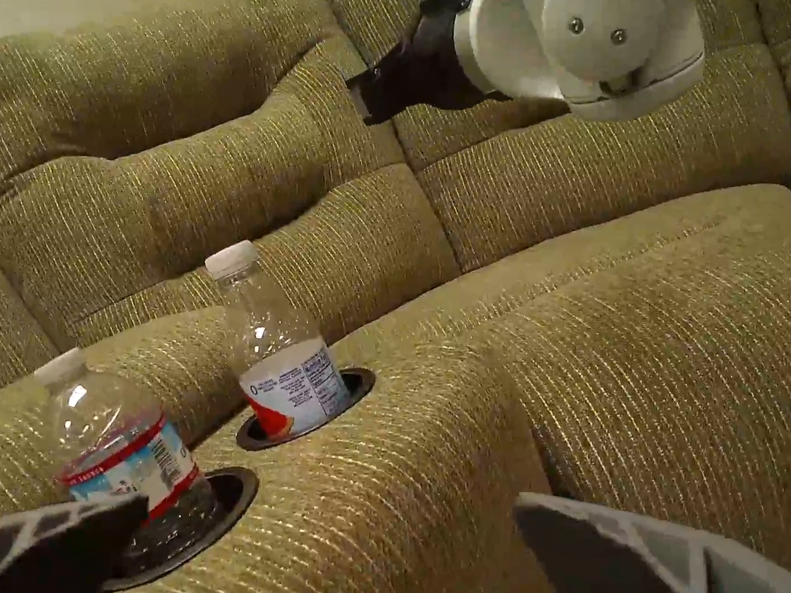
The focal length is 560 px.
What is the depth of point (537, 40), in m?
0.298
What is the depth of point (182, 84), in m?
0.857
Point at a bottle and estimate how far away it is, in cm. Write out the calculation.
Location: (280, 359)
Edges: (229, 358), (310, 318)
Apparent size = √((310 - 229)² + (358 - 318)²) = 90 px
Actual size ≈ 6.1 cm
Distance = focal length · actual size / apparent size = 560 · 6.1 / 90 = 38.0 cm
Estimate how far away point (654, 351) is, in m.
0.446
